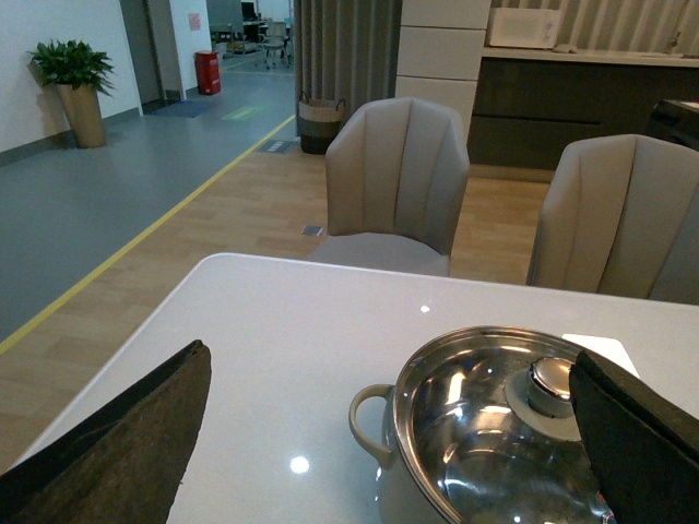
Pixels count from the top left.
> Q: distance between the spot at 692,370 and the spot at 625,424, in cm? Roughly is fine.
Straight line: 71 centimeters.
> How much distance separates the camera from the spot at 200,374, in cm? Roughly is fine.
Looks like 9 centimeters.
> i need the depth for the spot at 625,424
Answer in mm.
Maybe 82 millimeters.
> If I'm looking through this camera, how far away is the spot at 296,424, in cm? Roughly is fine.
Around 52 centimeters.
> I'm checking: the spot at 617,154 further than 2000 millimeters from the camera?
No
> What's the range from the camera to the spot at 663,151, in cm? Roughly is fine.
106 centimeters or so.
